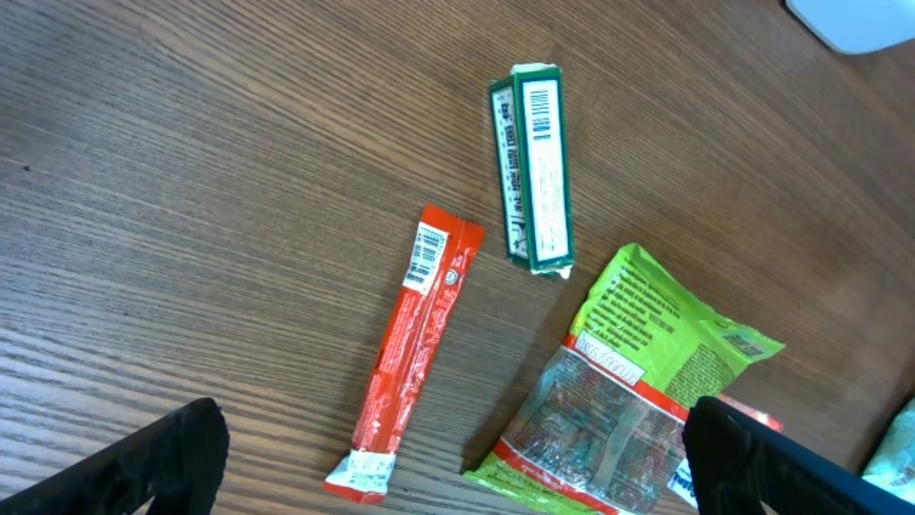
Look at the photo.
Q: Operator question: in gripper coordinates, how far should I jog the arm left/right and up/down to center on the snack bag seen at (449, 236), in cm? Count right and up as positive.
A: (-0.5, -2.2)
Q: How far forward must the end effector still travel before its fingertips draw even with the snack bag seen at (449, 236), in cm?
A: 14.8
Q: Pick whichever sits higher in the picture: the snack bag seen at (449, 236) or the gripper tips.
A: The snack bag seen at (449, 236).
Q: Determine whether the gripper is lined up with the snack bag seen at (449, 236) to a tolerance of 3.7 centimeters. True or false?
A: True.
